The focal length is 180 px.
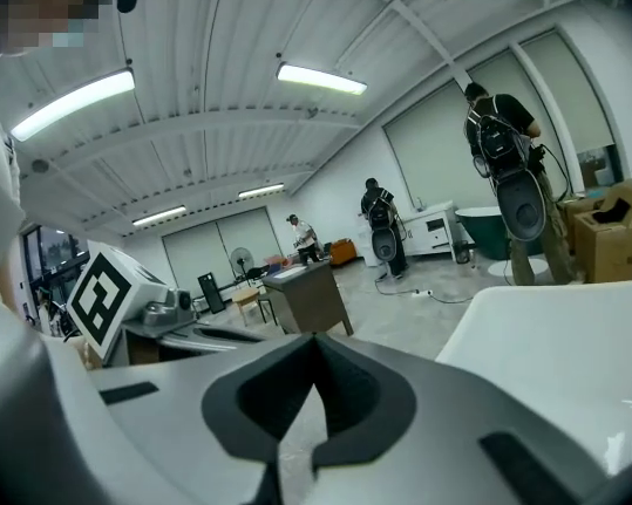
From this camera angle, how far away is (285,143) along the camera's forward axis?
10.421ft

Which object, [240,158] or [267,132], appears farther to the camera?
[240,158]

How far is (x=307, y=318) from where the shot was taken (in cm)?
146.0

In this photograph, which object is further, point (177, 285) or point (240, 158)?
point (177, 285)

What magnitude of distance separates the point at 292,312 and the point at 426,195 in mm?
3012

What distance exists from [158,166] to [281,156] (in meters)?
2.49

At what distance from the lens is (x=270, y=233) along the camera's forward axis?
17.759ft

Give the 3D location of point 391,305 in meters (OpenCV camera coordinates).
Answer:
(0.863, 0.612, 1.918)

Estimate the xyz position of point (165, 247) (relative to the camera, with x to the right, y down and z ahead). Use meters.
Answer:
(-4.347, -0.104, 4.220)

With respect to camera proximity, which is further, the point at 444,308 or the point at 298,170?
the point at 298,170

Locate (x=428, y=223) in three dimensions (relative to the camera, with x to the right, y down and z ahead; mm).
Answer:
(1726, -440, 2431)

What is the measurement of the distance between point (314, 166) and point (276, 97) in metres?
2.79

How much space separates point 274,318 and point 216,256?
329.4 centimetres

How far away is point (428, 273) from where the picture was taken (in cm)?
227.5

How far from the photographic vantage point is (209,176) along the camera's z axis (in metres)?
3.19

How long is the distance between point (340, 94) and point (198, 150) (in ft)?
7.99

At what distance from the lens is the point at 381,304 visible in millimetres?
2043

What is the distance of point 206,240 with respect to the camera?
15.533ft

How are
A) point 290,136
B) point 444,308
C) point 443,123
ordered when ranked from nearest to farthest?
point 444,308 < point 443,123 < point 290,136

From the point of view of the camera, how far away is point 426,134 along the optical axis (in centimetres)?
237.7

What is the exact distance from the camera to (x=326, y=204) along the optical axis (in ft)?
16.66

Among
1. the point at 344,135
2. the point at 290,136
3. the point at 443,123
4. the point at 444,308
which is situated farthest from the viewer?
the point at 344,135

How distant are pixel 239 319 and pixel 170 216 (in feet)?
11.45
